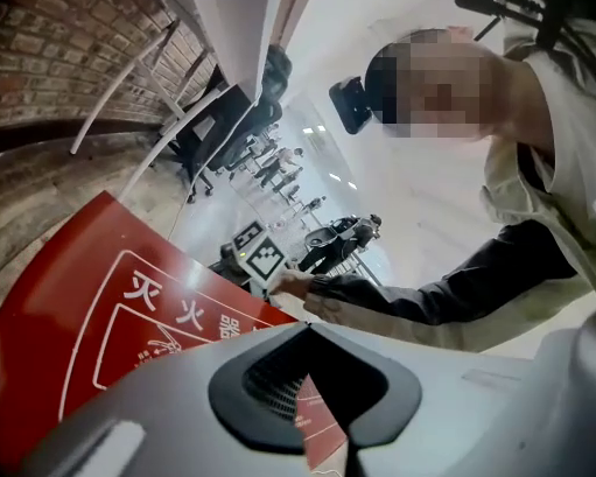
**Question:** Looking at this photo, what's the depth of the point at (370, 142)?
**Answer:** It's roughly 372.4 centimetres from the lens.

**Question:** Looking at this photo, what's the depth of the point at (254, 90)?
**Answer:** It's roughly 38.5 centimetres from the lens.

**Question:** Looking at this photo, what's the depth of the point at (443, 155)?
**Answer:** It's roughly 262.3 centimetres from the lens.

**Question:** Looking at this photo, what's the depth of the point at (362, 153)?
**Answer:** It's roughly 389.3 centimetres from the lens.

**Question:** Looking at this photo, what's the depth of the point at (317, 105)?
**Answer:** It's roughly 340.1 centimetres from the lens.

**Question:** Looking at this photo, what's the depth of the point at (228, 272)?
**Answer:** It's roughly 26.9 centimetres from the lens.

